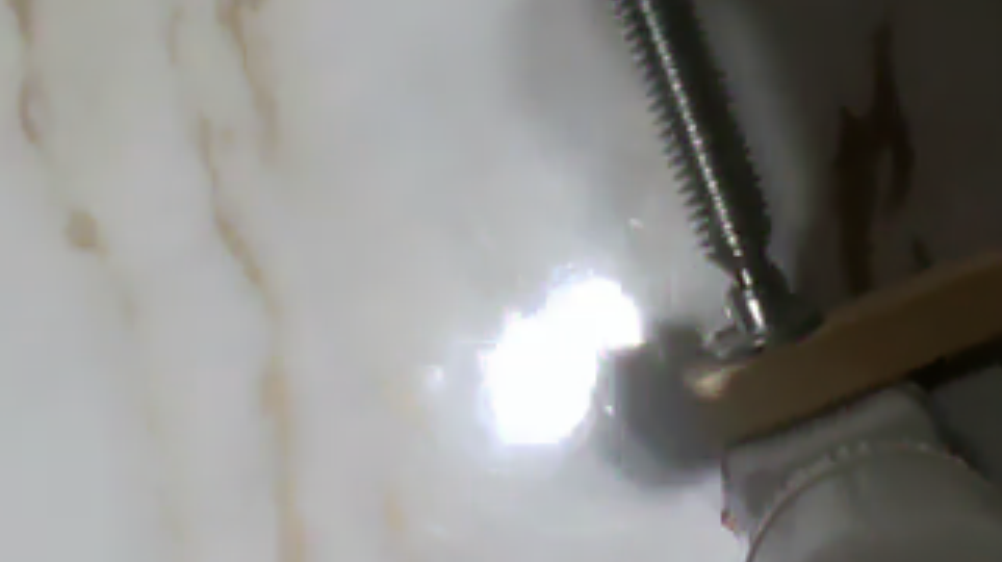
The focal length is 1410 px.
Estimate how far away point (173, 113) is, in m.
0.304
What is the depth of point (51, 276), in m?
0.307
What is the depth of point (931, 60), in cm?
30.0
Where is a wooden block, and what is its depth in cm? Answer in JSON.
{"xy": [919, 323], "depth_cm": 26.2}
